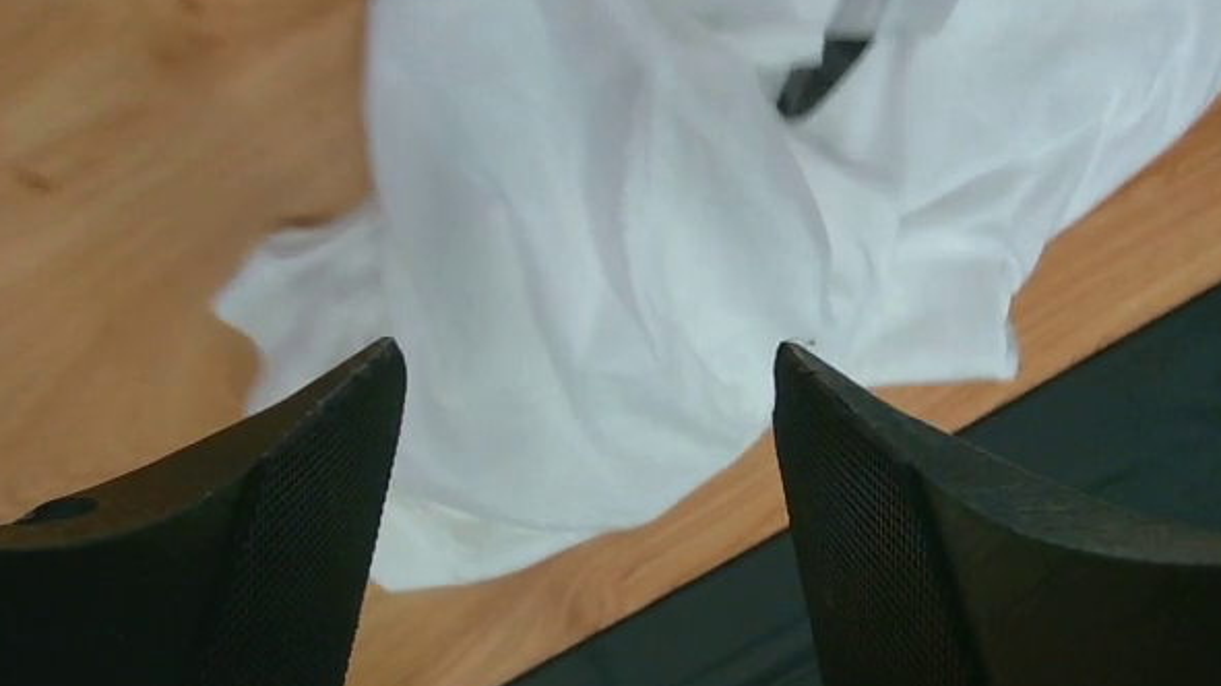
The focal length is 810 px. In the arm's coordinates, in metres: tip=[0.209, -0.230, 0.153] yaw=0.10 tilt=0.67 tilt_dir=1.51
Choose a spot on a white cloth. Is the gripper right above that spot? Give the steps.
White cloth: pixel (600, 238)
Where the gripper would land: (546, 257)
Offset right in the picture: about 0.017 m
Offset up in the picture: about 0.006 m
Picture right, in the arm's axes = (cos(yaw), sin(yaw)) = (cos(0.10), sin(0.10)) = (0.995, 0.100)
Picture up, in the arm's axes = (-sin(yaw), cos(yaw)) = (-0.100, 0.995)
Move = offset right * picture right + offset up * picture up = 0.017 * (0.995, 0.100) + 0.006 * (-0.100, 0.995) = (0.016, 0.008) m
Target = tip + move = (0.209, -0.230) + (0.016, 0.008) = (0.225, -0.222) m
Length of the move = sqrt(0.016^2 + 0.008^2) = 0.018 m
Lined up (within 0.02 m)? 0.018 < 0.02, so yes
